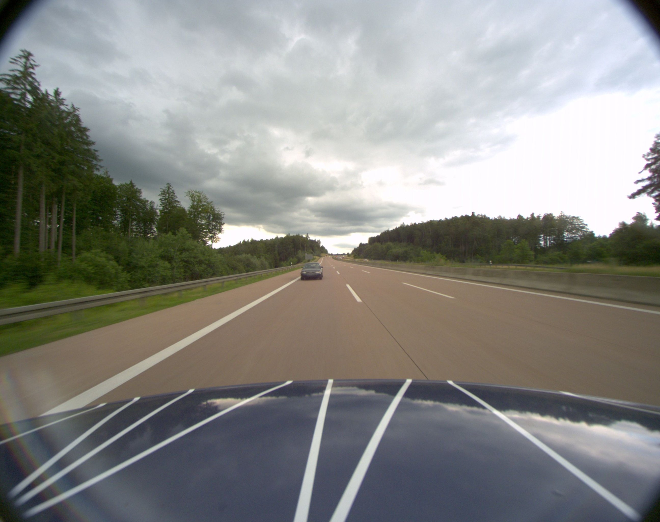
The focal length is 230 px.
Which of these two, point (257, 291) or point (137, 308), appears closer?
point (137, 308)

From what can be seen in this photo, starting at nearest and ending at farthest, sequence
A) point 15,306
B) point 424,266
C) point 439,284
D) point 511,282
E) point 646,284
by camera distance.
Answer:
1. point 646,284
2. point 15,306
3. point 511,282
4. point 439,284
5. point 424,266

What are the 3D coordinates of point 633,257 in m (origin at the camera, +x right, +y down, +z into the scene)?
(54.78, -1.07, 42.01)

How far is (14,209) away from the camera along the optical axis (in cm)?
3627

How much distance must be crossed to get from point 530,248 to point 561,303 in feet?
227

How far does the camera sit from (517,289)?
442 inches

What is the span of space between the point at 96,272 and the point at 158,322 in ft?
124

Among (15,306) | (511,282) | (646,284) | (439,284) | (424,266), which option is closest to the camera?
(646,284)

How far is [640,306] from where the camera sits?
6.82 metres

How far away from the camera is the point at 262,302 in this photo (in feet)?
31.5

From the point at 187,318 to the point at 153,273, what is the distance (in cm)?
4789

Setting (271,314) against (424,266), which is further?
(424,266)

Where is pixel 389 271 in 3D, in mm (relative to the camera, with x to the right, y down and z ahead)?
(7499, 952, 29819)

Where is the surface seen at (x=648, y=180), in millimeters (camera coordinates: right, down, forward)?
(71522, -18711, 52234)

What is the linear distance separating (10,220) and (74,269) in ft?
55.6

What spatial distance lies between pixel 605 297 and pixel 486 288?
4.29 meters

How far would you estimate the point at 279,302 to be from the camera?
9575mm

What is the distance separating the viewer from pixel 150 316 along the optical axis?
7415 mm

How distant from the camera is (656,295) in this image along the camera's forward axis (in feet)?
21.7

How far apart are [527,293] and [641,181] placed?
8615cm

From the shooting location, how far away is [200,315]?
7.41 m

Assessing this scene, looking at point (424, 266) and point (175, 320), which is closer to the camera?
point (175, 320)

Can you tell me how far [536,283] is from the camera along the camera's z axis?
414 inches
